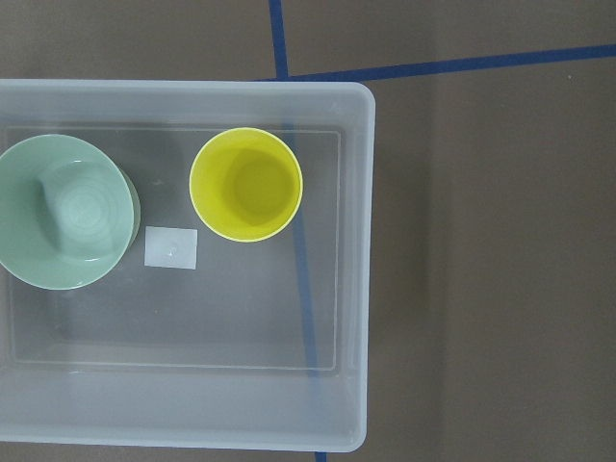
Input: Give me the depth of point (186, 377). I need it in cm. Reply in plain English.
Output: The range from the camera to point (186, 377) is 39.0 cm.
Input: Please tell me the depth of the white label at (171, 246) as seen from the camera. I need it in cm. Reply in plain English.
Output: From the look of it, the white label at (171, 246) is 39.2 cm from the camera.
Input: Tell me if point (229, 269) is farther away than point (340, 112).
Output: yes
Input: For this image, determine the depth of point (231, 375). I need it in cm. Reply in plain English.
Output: In this image, the depth of point (231, 375) is roughly 39.4 cm.
